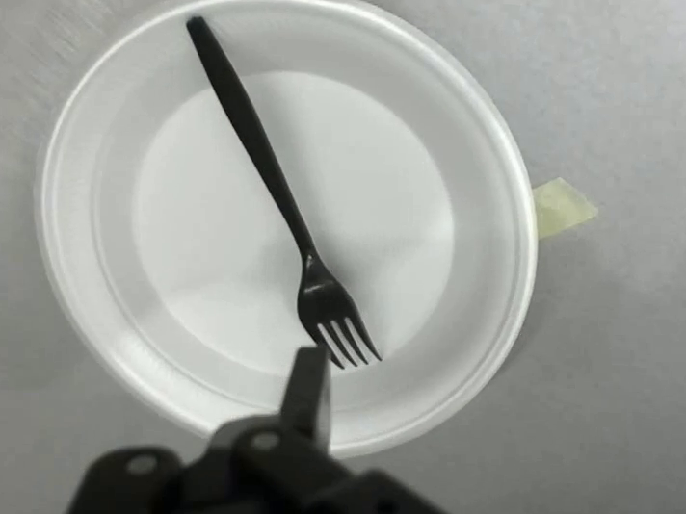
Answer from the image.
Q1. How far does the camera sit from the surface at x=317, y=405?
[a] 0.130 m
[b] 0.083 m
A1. [a] 0.130 m

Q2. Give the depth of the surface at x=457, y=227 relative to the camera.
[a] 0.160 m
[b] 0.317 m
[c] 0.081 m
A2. [b] 0.317 m

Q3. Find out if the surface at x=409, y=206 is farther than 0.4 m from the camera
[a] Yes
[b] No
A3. [b] No

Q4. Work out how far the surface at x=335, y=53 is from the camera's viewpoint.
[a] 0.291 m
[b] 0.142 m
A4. [a] 0.291 m

